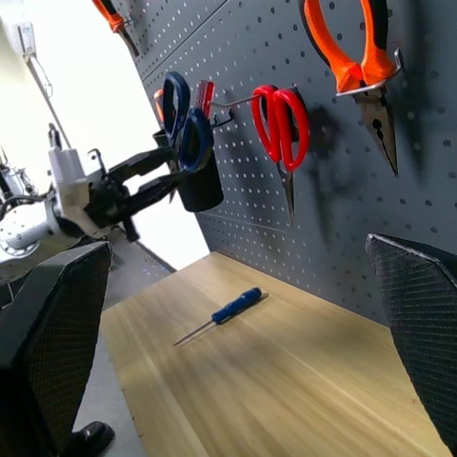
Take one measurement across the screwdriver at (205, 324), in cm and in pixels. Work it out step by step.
Physical size ≈ 15.8 cm
Edges: (173, 345), (260, 291)
Size in pixels = √((260 − 173)² + (345 − 291)²) = 102 px
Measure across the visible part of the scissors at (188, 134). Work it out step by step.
Physical size ≈ 11.8 cm
Edges: (180, 75), (194, 172)
Size in pixels = √((194 − 180)² + (172 − 75)²) = 98 px
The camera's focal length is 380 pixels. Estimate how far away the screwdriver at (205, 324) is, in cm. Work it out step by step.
Distance from the camera = focal length × physical size ÷ size in pixels = 380 × 15.8 ÷ 102 = 58.9 cm
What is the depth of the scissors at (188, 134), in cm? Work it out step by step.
Distance from the camera = focal length × physical size ÷ size in pixels = 380 × 11.8 ÷ 98 = 45.8 cm
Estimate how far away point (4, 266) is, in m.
0.39
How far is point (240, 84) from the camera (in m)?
0.45
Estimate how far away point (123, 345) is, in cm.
64.3
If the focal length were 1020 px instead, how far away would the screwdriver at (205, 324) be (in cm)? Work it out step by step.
Distance from the camera = focal length × physical size ÷ size in pixels = 1020 × 15.8 ÷ 102 = 158.0 cm
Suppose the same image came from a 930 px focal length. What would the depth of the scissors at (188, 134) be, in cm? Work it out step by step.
Distance from the camera = focal length × physical size ÷ size in pixels = 930 × 11.8 ÷ 98 = 112.0 cm
